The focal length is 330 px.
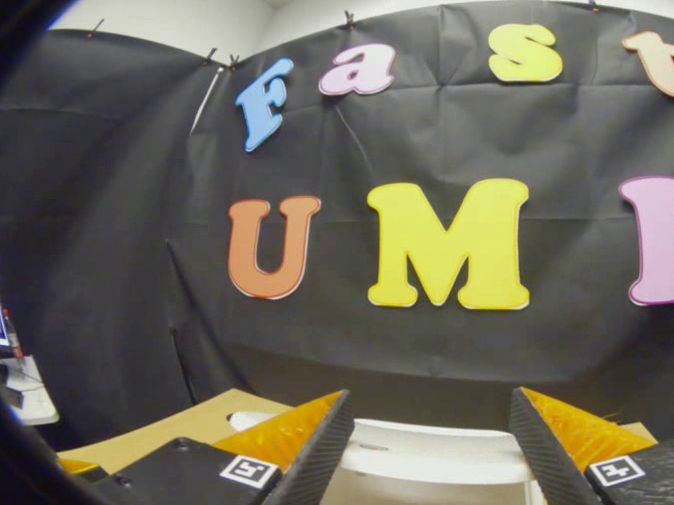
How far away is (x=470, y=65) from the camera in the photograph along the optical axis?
607 millimetres

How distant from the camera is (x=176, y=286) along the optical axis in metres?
0.949

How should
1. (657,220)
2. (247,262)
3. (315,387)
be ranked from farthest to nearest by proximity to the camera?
(247,262)
(315,387)
(657,220)

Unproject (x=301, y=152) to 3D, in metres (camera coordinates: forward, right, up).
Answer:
(0.831, -0.112, 0.306)

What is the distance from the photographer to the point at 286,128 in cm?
87.3

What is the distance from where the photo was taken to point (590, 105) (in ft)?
1.479

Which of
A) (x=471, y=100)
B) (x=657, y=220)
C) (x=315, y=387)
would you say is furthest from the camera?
(x=315, y=387)

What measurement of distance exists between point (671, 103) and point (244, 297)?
1.249m

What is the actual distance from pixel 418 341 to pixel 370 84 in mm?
751

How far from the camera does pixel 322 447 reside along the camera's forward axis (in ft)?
0.339

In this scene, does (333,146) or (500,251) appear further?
(333,146)

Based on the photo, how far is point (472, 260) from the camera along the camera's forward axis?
1.923 ft

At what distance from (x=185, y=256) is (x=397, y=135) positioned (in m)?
0.754

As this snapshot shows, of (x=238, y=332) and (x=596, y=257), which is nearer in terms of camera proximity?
(x=596, y=257)

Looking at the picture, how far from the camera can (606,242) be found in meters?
0.433

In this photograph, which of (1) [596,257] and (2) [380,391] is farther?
(2) [380,391]

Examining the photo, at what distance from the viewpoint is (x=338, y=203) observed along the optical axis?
2.472 ft

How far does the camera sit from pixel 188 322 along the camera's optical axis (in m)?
0.945

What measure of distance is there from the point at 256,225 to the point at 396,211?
41.0 centimetres

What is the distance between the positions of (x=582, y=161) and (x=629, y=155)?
11.4 cm

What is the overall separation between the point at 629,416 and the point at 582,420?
0.688 meters

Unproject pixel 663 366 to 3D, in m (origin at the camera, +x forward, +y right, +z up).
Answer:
(0.340, 0.641, -0.282)

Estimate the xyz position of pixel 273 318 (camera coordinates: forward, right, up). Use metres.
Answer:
(0.832, -0.180, -0.197)
